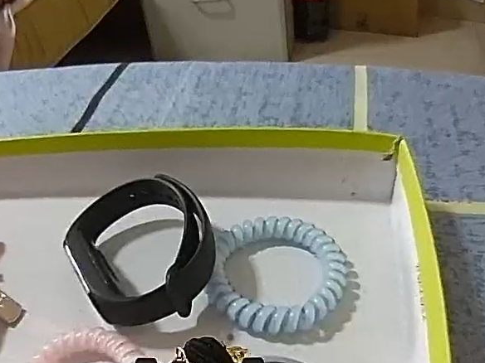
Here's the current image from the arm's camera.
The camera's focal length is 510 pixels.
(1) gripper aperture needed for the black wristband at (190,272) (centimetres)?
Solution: I'd put it at 5.0 centimetres.
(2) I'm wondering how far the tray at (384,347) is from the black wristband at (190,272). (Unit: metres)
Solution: Straight line: 0.072 metres.
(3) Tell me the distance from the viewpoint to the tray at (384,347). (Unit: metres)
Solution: 0.164 metres from the camera.
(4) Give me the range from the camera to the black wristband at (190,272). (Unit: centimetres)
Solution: Close to 17.2 centimetres.
